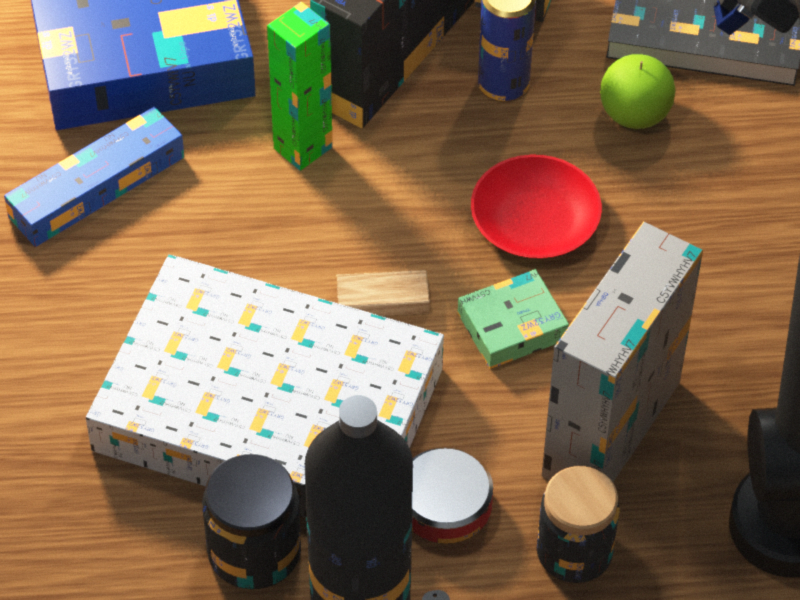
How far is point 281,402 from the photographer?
2.26 meters

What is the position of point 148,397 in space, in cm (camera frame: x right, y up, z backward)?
(-22.8, -8.8, -226.3)

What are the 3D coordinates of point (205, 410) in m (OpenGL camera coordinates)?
(-0.175, -0.100, -2.255)

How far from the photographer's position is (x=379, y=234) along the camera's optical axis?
8.020 ft

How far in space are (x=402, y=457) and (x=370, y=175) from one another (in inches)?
21.53

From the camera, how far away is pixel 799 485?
2.12m

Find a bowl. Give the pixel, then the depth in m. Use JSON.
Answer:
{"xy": [536, 206], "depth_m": 2.461}

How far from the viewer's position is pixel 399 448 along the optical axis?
6.565 ft

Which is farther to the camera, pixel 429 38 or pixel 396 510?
pixel 429 38

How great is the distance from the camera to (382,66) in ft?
8.17

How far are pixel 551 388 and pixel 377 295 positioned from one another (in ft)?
0.90

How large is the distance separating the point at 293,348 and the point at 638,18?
0.56 metres

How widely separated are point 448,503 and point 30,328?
17.69 inches

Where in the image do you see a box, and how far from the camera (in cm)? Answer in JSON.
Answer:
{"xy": [94, 176], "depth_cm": 243.8}

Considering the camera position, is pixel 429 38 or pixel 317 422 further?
pixel 429 38

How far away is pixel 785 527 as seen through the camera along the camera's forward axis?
7.200ft

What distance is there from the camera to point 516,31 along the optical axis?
96.65 inches

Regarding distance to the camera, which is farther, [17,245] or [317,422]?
[17,245]

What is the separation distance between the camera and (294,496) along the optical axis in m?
2.15
